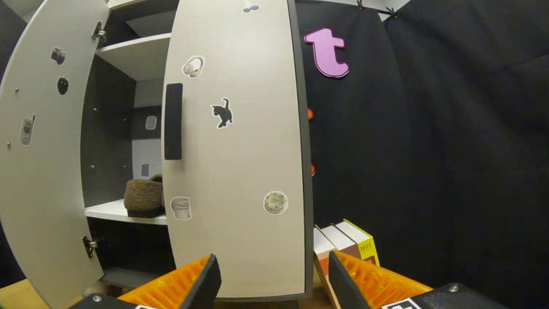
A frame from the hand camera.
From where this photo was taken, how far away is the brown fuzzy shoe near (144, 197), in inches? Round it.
Approximately 17 inches
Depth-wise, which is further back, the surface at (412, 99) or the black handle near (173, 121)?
The surface at (412, 99)
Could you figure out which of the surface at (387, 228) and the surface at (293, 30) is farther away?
The surface at (387, 228)
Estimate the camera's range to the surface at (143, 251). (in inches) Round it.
Approximately 23 inches
